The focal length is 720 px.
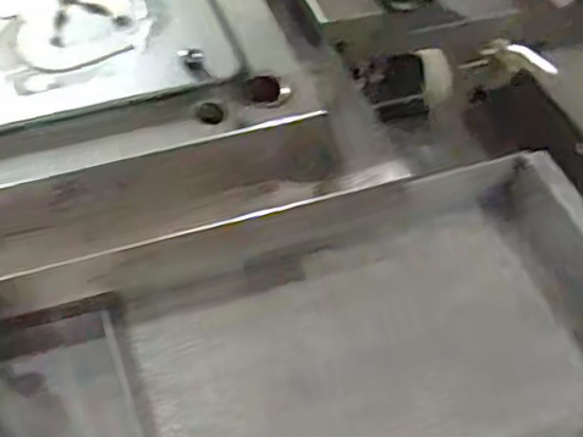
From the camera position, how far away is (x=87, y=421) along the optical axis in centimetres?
52.8

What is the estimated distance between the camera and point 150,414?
53.2 cm

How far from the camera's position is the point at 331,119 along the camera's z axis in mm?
547

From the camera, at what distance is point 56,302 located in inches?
19.27

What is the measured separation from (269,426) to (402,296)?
169mm

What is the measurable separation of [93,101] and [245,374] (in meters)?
0.244

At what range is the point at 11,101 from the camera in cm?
44.6

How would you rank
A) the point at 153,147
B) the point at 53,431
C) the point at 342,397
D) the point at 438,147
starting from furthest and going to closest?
1. the point at 438,147
2. the point at 342,397
3. the point at 53,431
4. the point at 153,147

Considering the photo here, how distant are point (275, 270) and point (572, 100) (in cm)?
41.1

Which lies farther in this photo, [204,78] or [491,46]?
[491,46]

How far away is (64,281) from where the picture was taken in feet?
1.602

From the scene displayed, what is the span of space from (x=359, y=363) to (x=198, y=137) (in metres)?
0.250

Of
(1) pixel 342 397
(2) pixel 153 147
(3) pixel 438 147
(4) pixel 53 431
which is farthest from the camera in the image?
(3) pixel 438 147

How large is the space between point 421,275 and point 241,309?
16.4 centimetres

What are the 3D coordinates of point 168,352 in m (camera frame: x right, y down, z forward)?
(-0.097, 0.105, 0.557)

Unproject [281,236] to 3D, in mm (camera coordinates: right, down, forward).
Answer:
(-10, 15, 625)

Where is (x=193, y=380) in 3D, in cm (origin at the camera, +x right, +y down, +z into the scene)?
(-7.6, 12.5, 55.3)

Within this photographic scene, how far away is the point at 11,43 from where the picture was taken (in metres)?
0.470

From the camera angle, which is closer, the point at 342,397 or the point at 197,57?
the point at 197,57

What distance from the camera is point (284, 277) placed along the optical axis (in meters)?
0.620

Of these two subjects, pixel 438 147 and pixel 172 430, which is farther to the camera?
pixel 438 147

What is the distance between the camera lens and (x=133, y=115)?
18.07 inches

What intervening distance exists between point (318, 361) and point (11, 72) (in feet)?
1.061
